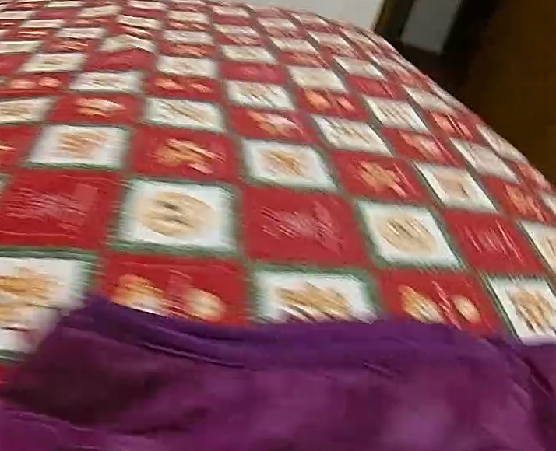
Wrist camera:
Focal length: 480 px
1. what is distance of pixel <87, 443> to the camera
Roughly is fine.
Its depth is about 19 cm.
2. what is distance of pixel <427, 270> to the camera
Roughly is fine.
Its depth is about 37 cm.
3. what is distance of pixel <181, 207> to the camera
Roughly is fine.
Its depth is about 37 cm.
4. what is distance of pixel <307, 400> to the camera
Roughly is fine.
Its depth is about 23 cm.
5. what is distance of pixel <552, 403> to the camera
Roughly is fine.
Its depth is about 26 cm.
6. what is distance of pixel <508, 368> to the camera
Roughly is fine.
Its depth is about 28 cm.
